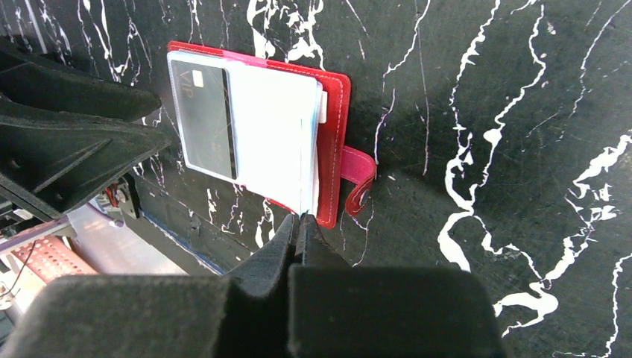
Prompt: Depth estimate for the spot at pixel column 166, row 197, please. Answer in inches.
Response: approximately 14.7 inches

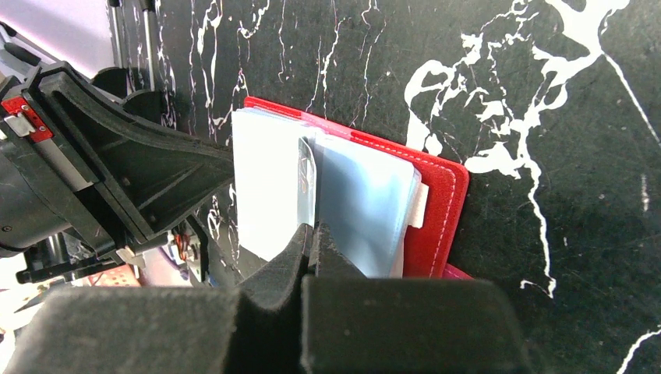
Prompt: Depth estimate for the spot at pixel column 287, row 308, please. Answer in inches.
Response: approximately 2.0 inches

